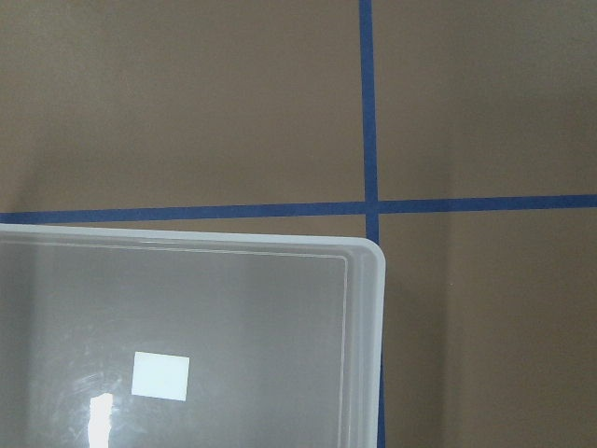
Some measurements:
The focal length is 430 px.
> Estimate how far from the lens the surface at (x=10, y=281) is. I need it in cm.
Depth: 35.9 cm.
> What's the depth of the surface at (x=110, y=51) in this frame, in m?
0.356 m.
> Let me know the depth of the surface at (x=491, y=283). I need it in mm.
Depth: 332 mm.
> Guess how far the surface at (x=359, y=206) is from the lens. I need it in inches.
That's 13.4 in.
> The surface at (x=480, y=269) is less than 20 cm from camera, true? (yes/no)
No.
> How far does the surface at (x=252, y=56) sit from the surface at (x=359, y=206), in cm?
Straight line: 14.8 cm.
